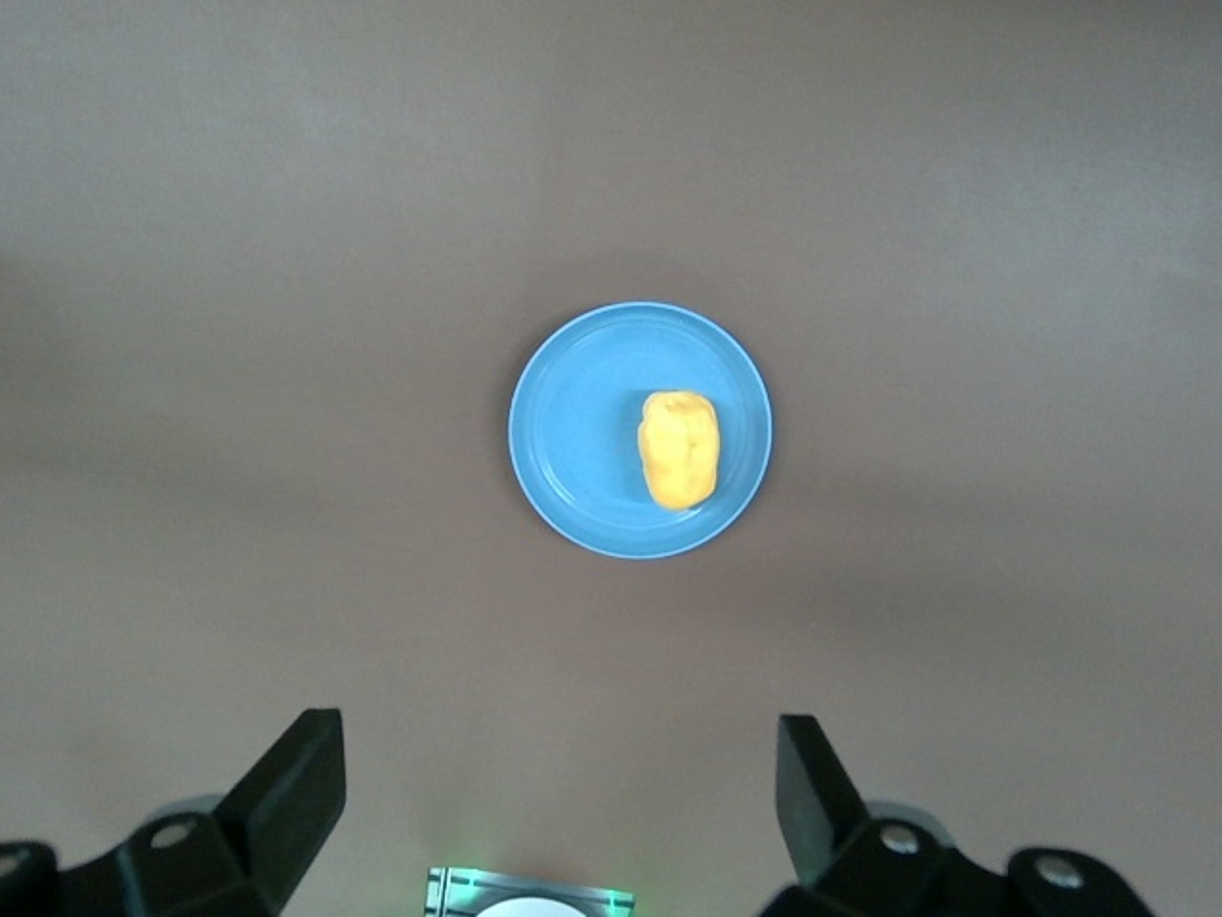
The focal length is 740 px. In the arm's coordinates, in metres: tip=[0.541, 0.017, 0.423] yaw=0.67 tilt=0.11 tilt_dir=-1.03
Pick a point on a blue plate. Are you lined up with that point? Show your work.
Blue plate: pixel (587, 383)
Where the gripper would land: (604, 416)
Offset right in the image ≈ -0.013 m
Offset up in the image ≈ 0.026 m
Image right, in the arm's axes = (cos(yaw), sin(yaw)) = (cos(0.67), sin(0.67)) = (0.784, 0.621)
Image up, in the arm's axes = (-sin(yaw), cos(yaw)) = (-0.621, 0.784)
Move = offset right × image right + offset up × image up = -0.013 × (0.784, 0.621) + 0.026 × (-0.621, 0.784) = (-0.026, 0.012) m
Goal = tip + move = (0.541, 0.017) + (-0.026, 0.012) = (0.515, 0.029) m
Distance to move = √((-0.026)² + 0.012²) = 0.029 m
Lined up (within 0.02 m)? 0.029 ≥ 0.02, so no
